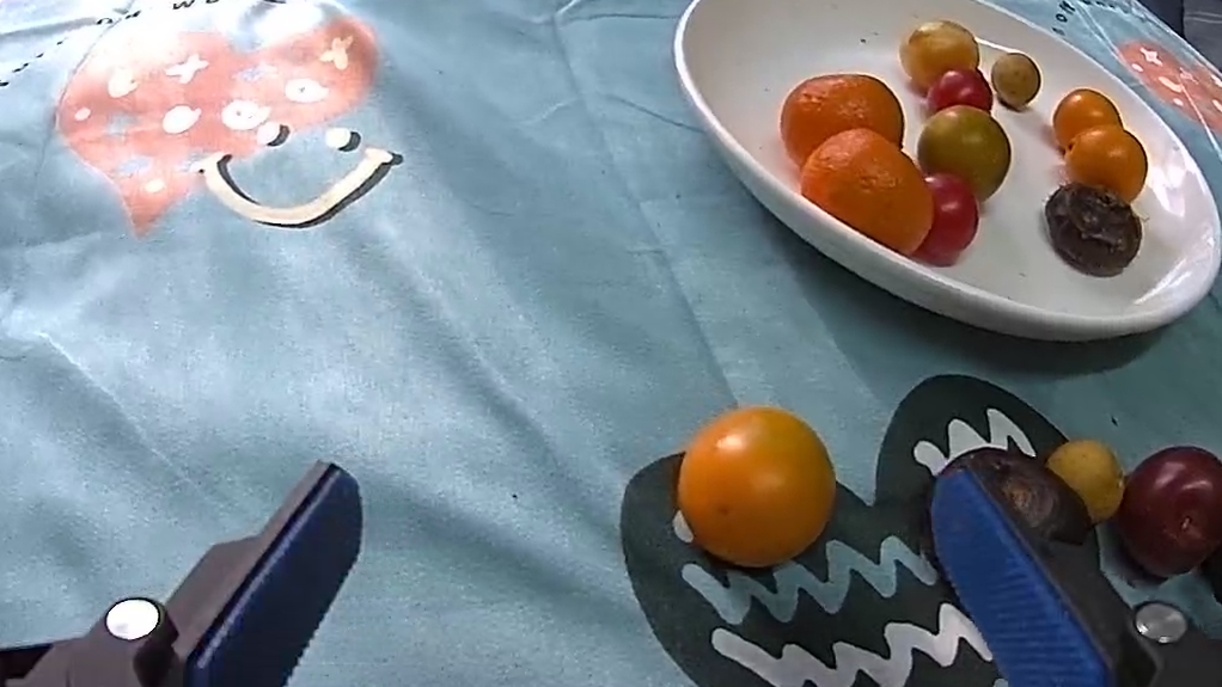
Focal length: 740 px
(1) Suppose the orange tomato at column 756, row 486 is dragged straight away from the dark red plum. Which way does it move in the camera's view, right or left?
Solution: left
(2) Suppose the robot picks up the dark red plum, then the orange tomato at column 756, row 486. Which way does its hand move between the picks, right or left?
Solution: left
